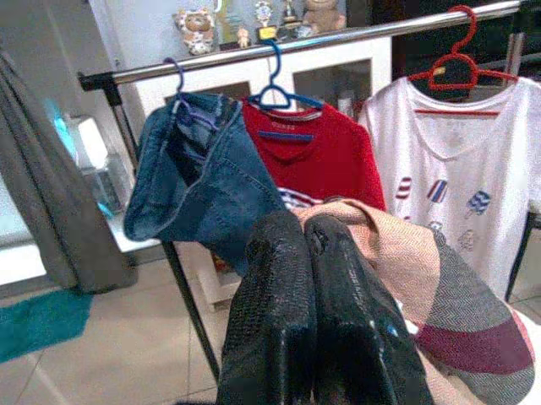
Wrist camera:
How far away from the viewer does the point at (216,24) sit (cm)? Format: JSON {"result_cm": 125.1}
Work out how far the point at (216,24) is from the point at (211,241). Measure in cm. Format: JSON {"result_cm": 94.2}
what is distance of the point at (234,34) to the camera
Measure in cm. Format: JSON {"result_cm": 127.0}
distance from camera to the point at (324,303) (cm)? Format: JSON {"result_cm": 6.4}
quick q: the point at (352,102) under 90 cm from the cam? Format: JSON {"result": false}
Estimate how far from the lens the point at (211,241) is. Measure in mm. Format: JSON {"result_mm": 669}
